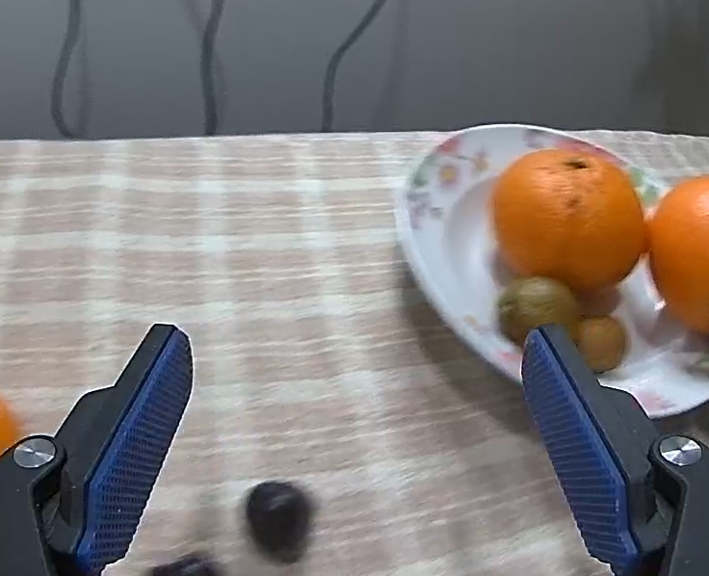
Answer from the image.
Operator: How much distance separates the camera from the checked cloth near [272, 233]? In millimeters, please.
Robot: I'd say 266 millimeters.
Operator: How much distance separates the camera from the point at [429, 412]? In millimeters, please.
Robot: I'd say 220 millimeters.
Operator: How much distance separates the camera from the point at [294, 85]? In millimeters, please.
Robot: I'd say 493 millimeters.
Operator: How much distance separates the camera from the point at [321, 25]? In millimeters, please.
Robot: I'd say 454 millimeters.
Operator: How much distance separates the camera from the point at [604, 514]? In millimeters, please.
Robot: I'd say 76 millimeters.
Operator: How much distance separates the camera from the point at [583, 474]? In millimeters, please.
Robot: I'd say 85 millimeters.
